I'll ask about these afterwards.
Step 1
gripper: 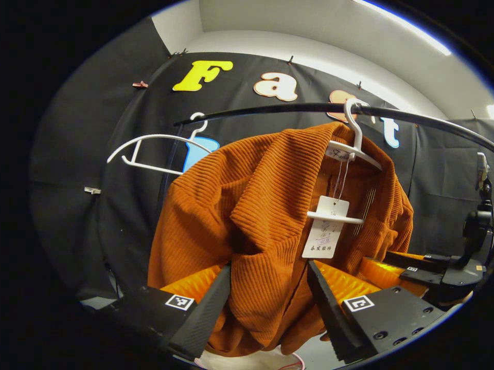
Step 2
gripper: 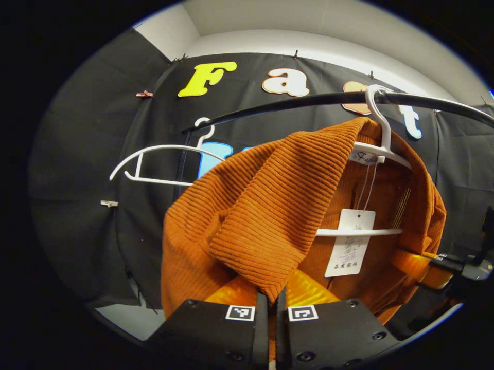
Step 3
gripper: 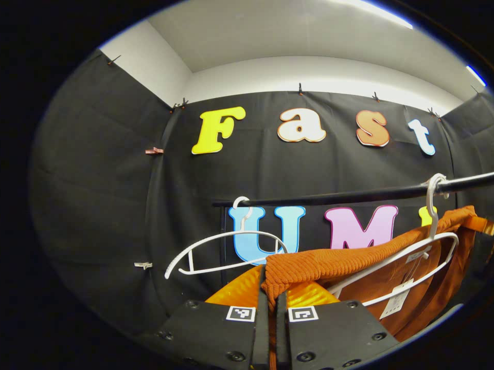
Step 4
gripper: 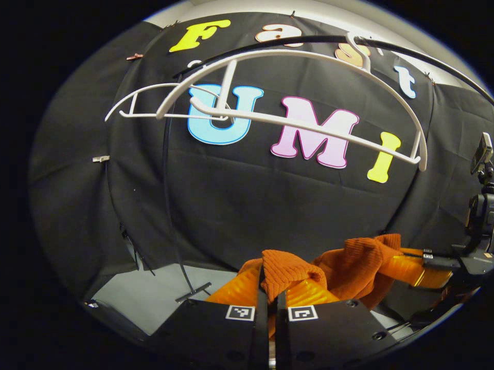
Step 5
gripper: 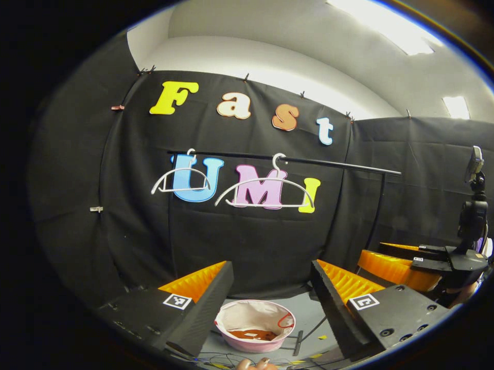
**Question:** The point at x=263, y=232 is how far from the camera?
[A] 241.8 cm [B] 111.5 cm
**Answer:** [B] 111.5 cm

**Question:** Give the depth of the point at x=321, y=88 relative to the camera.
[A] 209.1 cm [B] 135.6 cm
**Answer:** [B] 135.6 cm

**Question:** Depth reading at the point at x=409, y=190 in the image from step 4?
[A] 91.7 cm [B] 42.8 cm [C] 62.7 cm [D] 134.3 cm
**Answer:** [C] 62.7 cm

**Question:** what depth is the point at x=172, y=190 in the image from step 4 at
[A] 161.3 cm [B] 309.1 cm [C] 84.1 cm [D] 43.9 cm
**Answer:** [C] 84.1 cm

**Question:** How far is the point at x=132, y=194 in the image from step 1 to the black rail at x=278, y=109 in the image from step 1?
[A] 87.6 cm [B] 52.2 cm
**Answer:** [A] 87.6 cm

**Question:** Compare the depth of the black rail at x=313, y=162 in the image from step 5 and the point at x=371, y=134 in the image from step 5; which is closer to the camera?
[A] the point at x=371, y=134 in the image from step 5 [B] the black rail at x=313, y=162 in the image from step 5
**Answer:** [B] the black rail at x=313, y=162 in the image from step 5

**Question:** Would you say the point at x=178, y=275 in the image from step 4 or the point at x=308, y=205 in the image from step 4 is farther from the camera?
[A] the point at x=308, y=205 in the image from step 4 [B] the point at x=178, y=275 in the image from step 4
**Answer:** [B] the point at x=178, y=275 in the image from step 4

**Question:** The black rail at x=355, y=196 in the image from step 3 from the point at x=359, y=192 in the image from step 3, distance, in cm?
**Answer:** 0.9 cm

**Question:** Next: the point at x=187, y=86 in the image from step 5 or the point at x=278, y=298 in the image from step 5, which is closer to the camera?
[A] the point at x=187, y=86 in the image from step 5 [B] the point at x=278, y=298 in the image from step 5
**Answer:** [A] the point at x=187, y=86 in the image from step 5

